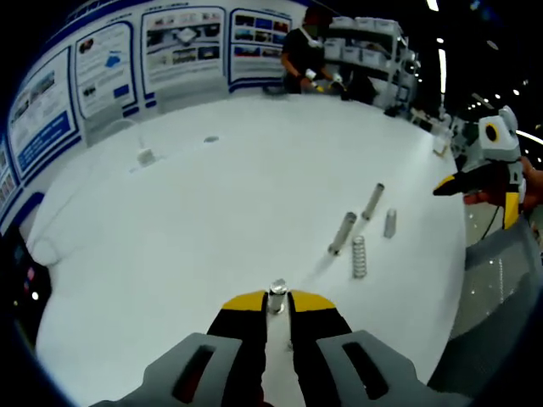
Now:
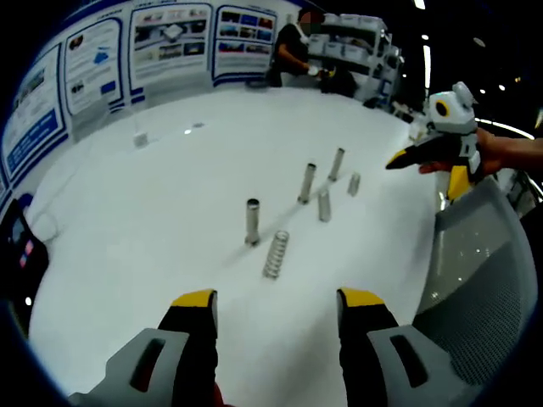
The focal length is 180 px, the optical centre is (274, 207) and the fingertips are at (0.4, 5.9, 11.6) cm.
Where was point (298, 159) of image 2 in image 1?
[323, 177]
